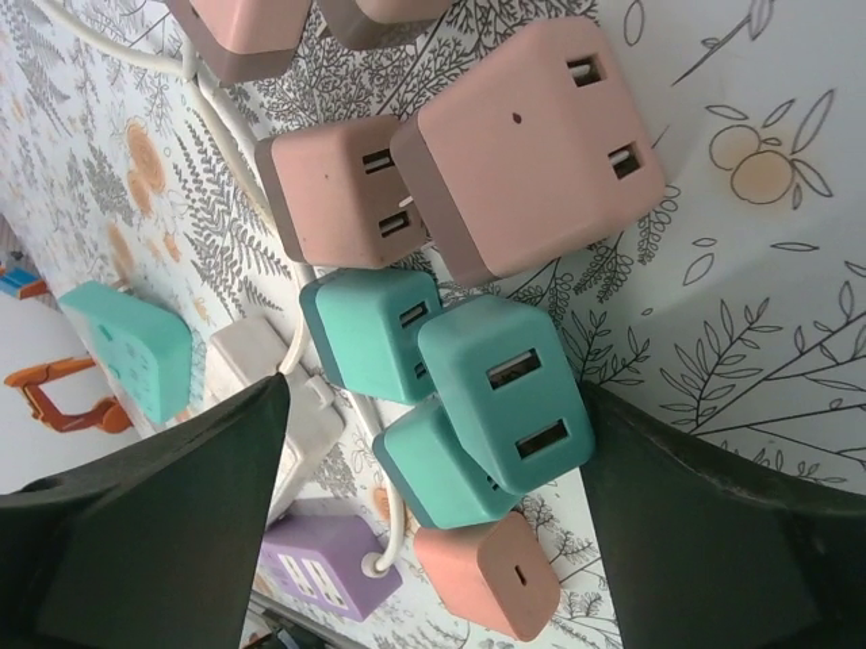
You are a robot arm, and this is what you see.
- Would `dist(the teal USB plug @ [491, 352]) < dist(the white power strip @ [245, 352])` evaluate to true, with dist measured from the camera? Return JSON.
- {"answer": "yes"}
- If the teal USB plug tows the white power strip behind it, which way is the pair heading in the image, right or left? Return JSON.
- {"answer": "right"}
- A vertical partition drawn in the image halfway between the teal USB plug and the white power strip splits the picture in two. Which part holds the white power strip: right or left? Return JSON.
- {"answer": "left"}
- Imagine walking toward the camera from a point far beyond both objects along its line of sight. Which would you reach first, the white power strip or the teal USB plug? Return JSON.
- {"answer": "the white power strip"}
